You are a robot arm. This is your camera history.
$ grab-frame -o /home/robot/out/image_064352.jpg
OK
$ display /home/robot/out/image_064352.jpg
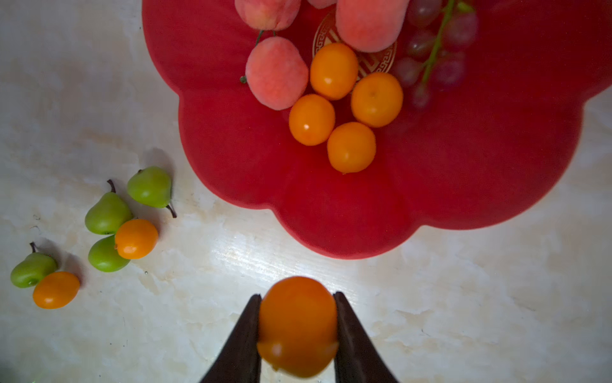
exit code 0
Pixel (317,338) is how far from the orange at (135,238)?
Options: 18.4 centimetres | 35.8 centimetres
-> 18.4 centimetres
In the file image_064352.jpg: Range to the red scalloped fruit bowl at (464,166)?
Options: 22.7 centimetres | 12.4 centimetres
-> 12.4 centimetres
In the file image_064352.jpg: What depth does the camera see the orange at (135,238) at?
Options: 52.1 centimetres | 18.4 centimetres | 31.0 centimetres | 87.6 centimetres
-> 18.4 centimetres
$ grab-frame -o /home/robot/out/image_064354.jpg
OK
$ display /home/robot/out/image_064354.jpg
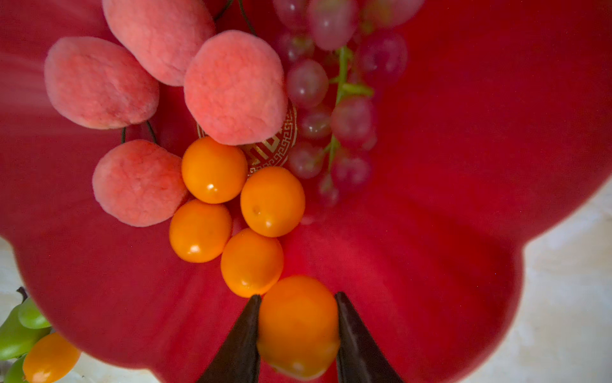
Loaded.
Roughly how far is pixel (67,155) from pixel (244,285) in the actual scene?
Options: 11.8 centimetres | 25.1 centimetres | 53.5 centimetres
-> 11.8 centimetres
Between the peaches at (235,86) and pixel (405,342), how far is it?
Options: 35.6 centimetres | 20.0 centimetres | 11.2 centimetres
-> 11.2 centimetres
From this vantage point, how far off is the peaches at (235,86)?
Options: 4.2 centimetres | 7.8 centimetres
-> 7.8 centimetres
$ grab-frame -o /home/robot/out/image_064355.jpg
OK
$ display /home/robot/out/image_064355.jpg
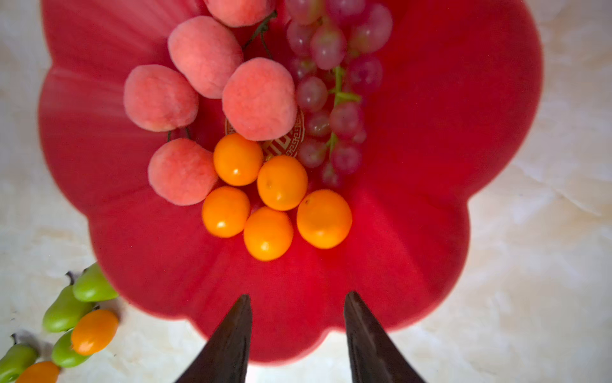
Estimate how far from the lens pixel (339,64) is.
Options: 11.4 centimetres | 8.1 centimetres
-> 11.4 centimetres
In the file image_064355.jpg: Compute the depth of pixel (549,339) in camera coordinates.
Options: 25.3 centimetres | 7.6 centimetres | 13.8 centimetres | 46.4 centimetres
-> 13.8 centimetres
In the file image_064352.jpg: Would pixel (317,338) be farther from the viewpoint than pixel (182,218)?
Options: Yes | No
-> No
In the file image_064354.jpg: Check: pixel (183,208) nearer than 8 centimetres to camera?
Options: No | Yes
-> No
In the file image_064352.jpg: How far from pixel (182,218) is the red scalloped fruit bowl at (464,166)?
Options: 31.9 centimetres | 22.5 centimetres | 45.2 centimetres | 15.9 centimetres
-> 22.5 centimetres
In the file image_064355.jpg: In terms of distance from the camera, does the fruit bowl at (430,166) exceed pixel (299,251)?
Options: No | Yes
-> No
